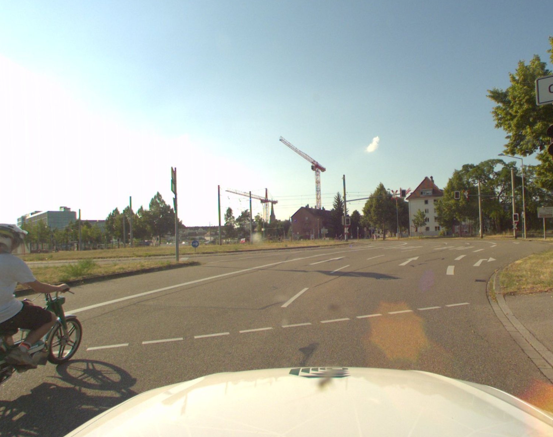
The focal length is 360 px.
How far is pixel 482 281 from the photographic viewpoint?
994 centimetres

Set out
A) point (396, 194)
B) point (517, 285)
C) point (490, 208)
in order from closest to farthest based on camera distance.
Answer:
point (517, 285)
point (396, 194)
point (490, 208)

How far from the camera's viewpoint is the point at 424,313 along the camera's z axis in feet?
20.5

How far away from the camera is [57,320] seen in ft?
14.2

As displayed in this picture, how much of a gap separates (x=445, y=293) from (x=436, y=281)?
7.27ft

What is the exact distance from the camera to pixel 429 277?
11015mm

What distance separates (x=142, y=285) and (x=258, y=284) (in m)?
3.87

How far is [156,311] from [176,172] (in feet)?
44.1

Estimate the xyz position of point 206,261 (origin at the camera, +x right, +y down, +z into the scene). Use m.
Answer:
(-4.04, 2.56, 21.73)

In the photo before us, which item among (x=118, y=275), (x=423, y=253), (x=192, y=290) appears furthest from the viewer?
(x=423, y=253)

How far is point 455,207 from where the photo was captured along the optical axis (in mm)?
54902

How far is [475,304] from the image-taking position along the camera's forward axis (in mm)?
6846

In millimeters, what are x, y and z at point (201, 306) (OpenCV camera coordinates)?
(-1559, 1851, 7771)

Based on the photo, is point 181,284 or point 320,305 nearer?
point 320,305

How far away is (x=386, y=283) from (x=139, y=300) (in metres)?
6.52

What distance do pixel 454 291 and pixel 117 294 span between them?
8.82 m

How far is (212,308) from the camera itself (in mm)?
7601

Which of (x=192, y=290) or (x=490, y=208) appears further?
(x=490, y=208)

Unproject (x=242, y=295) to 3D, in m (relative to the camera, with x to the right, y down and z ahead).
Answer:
(-0.83, 1.93, 9.21)

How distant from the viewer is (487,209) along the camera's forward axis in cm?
5669

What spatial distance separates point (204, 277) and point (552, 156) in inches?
445

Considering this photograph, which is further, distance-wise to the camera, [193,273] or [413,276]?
[193,273]

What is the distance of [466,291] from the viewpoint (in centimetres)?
826
